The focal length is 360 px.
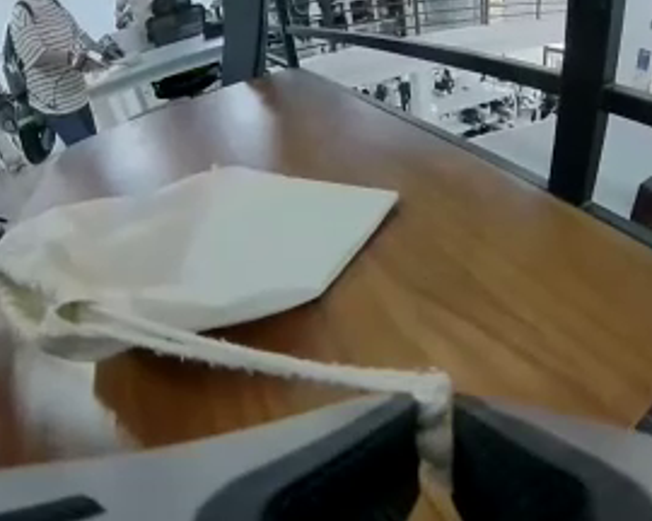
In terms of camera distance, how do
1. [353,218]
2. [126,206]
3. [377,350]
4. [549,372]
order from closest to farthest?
[549,372] < [377,350] < [353,218] < [126,206]

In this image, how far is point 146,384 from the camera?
0.814 ft

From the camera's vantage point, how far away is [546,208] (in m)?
0.267

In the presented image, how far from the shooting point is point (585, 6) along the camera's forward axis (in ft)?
0.862

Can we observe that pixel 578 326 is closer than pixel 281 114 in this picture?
Yes

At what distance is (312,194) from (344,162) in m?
0.075

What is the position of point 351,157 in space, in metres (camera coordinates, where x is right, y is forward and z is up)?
(0.027, 0.418, 0.120)

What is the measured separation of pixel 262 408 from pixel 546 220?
9.83 inches

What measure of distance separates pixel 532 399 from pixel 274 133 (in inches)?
19.11

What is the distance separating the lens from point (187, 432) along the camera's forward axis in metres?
0.216

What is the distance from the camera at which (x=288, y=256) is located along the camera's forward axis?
0.304 metres

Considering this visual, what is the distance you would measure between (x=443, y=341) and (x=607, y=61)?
0.357 metres

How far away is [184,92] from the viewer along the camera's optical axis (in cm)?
271.4

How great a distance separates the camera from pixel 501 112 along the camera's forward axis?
4.731 m

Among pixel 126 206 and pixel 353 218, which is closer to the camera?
pixel 353 218

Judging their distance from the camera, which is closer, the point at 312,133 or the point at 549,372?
the point at 549,372

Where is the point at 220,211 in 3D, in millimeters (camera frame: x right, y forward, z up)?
(-105, 371, 48)

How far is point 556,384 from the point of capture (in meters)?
0.168

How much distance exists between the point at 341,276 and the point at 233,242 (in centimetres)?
11.3

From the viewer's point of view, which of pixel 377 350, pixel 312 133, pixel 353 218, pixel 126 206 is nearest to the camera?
pixel 377 350

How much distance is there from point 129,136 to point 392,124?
1.798 feet

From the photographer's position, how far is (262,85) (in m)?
0.779

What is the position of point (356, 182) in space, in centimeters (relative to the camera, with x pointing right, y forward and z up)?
(3.0, 37.5, 8.1)
